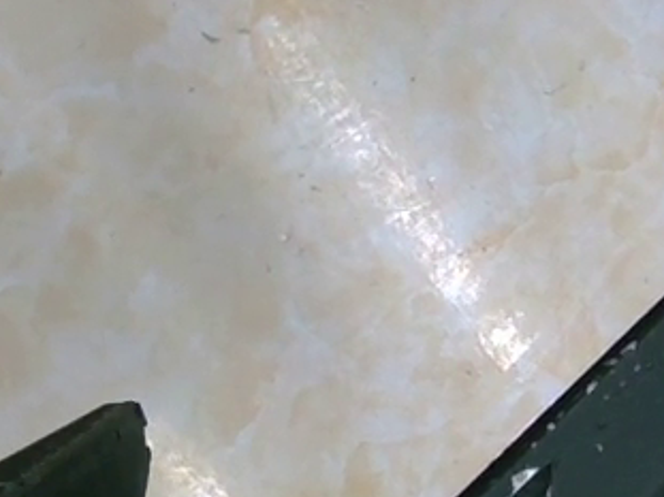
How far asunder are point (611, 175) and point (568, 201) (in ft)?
0.07

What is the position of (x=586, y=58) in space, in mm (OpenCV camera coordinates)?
(96, -71, 346)

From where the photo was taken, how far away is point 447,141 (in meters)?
0.33

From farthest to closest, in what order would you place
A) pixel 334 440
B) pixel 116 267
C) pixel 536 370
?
1. pixel 536 370
2. pixel 334 440
3. pixel 116 267

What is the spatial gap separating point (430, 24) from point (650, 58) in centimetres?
9.4

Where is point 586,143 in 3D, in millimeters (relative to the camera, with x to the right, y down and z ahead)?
(96, -39, 346)

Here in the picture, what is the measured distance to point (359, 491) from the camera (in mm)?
317

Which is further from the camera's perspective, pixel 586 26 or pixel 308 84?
pixel 586 26

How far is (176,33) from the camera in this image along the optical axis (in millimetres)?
300

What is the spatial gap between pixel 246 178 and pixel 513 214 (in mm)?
99

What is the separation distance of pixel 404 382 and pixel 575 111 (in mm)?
121

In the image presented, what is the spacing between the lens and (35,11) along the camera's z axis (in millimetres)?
287

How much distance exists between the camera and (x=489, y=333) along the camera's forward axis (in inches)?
13.10

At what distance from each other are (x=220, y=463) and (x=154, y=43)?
13.5cm

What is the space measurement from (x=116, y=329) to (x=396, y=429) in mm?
102

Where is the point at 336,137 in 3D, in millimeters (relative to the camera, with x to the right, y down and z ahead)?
(2, -37, 316)

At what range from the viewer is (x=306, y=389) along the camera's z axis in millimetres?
311

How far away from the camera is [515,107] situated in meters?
0.34

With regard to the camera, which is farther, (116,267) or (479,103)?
(479,103)

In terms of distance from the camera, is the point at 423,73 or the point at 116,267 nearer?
the point at 116,267

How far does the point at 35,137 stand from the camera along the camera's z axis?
0.939ft

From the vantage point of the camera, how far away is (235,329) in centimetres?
30.4

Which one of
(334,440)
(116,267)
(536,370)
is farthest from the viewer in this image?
(536,370)
